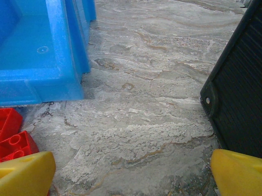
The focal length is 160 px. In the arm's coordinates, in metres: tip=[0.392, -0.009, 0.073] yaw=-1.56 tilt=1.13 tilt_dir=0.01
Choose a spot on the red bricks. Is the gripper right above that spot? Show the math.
Red bricks: pixel (12, 141)
Spot straight below the gripper: (132, 180)
Error right in the image ≈ -0.104 m
Error up in the image ≈ 0.026 m
Image right, in the arm's axes = (cos(yaw), sin(yaw)) = (cos(-1.56), sin(-1.56)) = (0.011, -1.000)
Image up, in the arm's axes = (-sin(yaw), cos(yaw)) = (1.000, 0.011)
Move = error right * image right + error up * image up = -0.104 * (0.011, -1.000) + 0.026 * (1.000, 0.011) = (0.025, 0.104) m
Target = tip + move = (0.392, -0.009) + (0.025, 0.104) = (0.417, 0.095) m
Distance to move = sqrt(0.025^2 + 0.104^2) = 0.107 m
Lined up (within 0.02 m)? 0.107 >= 0.02, so no
